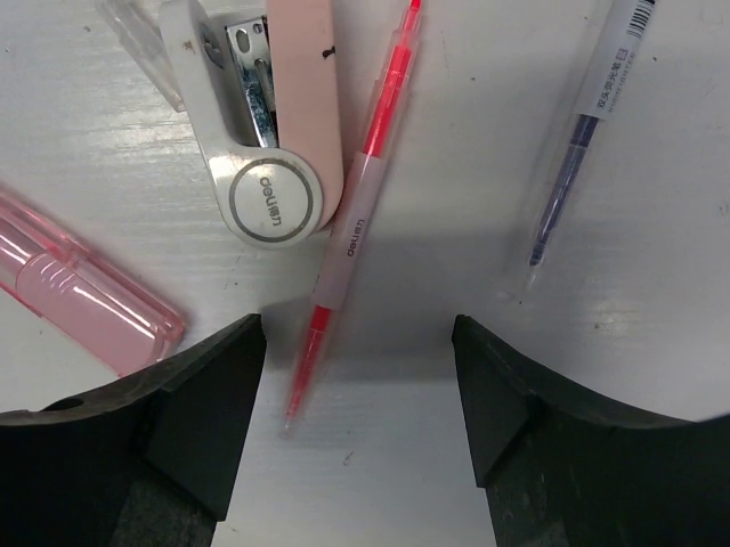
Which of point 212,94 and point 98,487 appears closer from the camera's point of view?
point 98,487

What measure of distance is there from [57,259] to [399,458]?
0.133 metres

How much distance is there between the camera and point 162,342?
0.472 ft

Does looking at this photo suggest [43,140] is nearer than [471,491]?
Yes

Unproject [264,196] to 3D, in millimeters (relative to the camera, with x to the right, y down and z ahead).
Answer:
(-28, -18, 112)

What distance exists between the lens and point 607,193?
0.136 m

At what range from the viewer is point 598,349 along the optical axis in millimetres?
151

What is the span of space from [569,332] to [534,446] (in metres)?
0.085

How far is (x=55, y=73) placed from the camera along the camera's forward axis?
12.9 cm

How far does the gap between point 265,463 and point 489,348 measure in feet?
0.344

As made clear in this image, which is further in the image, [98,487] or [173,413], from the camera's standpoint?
[173,413]

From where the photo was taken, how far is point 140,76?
0.129m

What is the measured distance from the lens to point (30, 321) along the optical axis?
0.153m

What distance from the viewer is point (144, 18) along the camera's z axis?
0.125m

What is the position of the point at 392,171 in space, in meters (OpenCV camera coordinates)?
(0.005, -0.030, 0.136)

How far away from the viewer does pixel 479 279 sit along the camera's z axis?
0.145 meters

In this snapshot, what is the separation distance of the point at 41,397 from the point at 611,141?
21.1 centimetres

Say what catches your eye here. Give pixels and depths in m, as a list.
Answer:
- metal insert (258, 96): 0.112 m
- slim red-pink pen (363, 194): 0.133 m
- pink eraser (80, 296): 0.139 m
